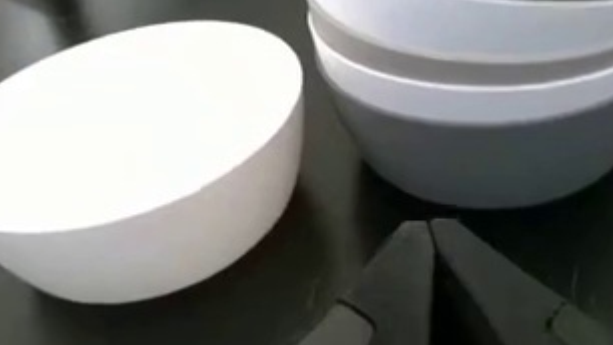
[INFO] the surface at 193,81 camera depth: 0.352 meters.
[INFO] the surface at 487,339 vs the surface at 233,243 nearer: The surface at 487,339.
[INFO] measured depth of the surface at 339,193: 0.309 meters.
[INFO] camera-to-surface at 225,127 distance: 0.350 meters.
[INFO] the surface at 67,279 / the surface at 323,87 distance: 0.189 meters.
